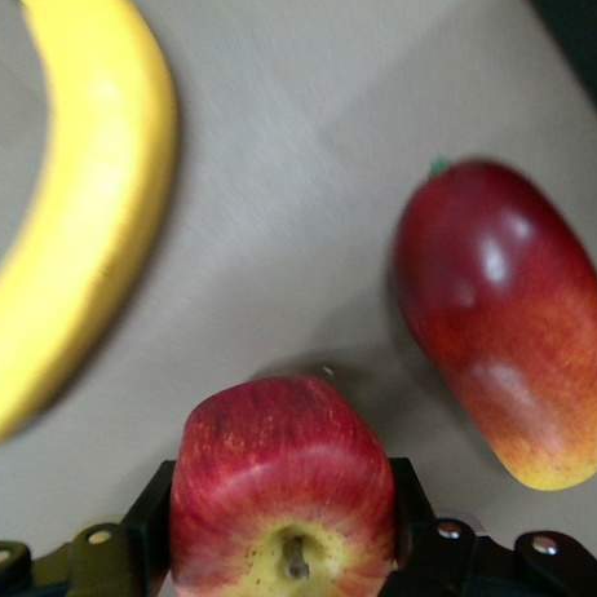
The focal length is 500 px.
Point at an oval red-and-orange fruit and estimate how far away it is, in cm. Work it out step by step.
Pixel: (508, 326)
Opposite edges: (442, 374), (594, 268)
Apparent size = √((594 − 442)² + (374 − 268)²) = 185 px
Real size ≈ 5.9 cm
Distance = focal length × real size ÷ apparent size = 500 × 5.9 ÷ 185 = 15.9 cm
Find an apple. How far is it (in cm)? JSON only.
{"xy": [284, 476], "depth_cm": 12.8}
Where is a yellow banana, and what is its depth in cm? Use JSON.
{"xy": [63, 255], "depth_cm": 16.1}
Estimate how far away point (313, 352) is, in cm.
20.4
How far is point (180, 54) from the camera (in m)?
0.189
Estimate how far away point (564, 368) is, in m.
0.154
